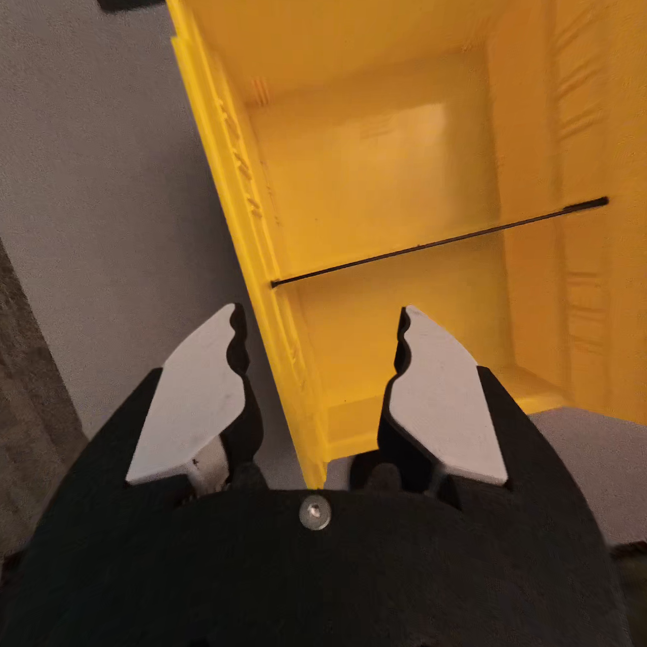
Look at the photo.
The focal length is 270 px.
**Depth-wise, point (448, 463) or point (38, 131): which comes first?
A) point (448, 463) B) point (38, 131)**
A

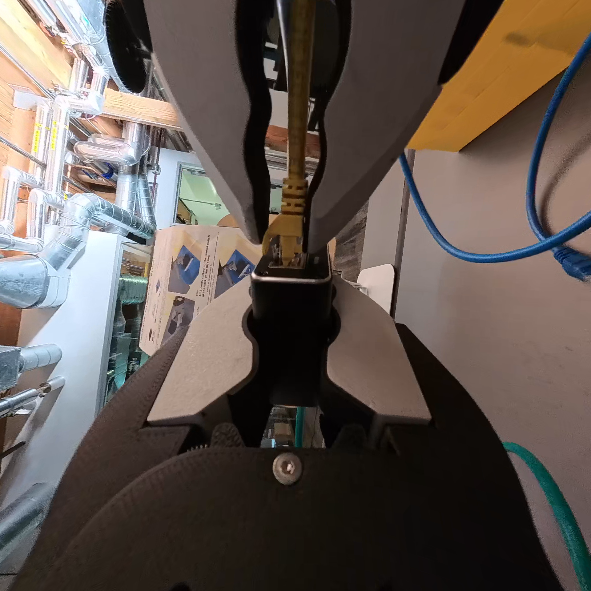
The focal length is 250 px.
**Depth-wise, point (500, 418) or point (50, 290): which comes first?
A) point (500, 418) B) point (50, 290)**
A

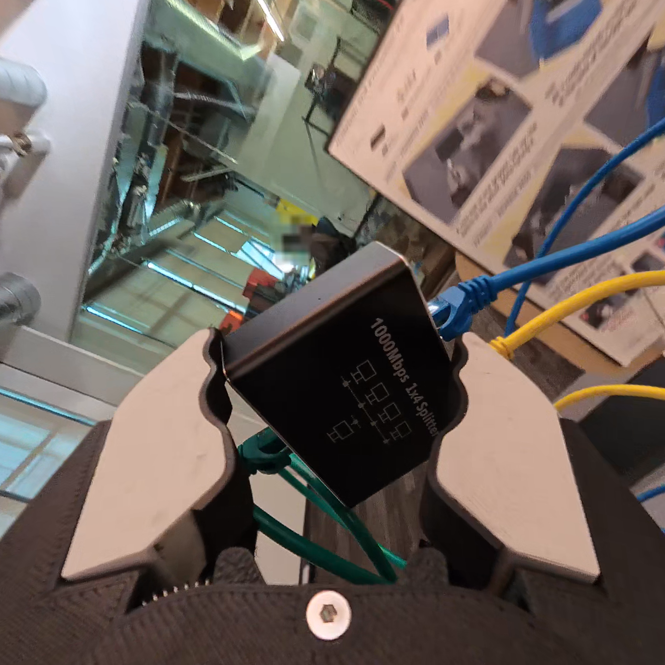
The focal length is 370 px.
**Depth-wise, point (31, 266) or point (461, 389): which comes first?
A) point (31, 266) B) point (461, 389)**
B

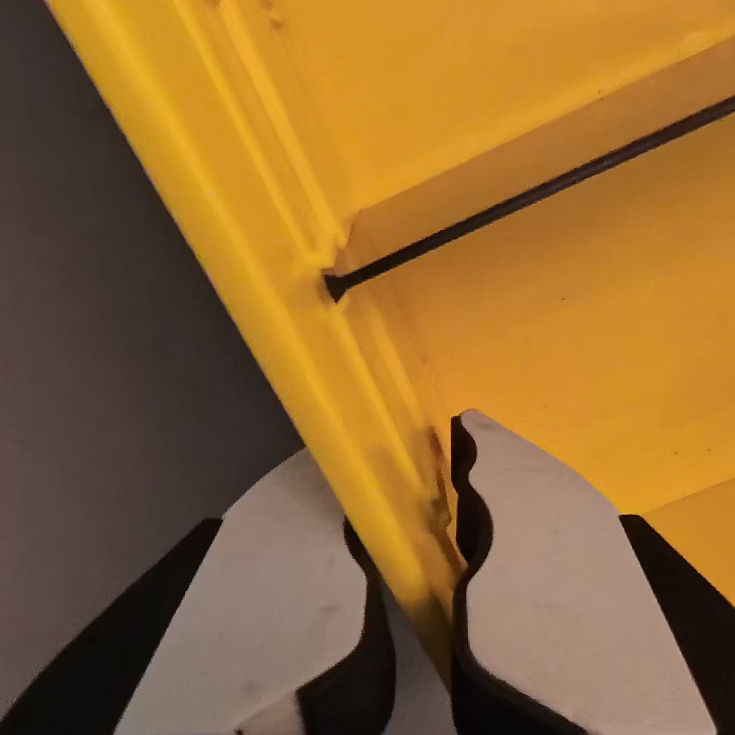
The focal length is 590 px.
**Depth-wise, point (189, 458) or point (177, 648): which comes first?
A) point (189, 458) B) point (177, 648)**
B

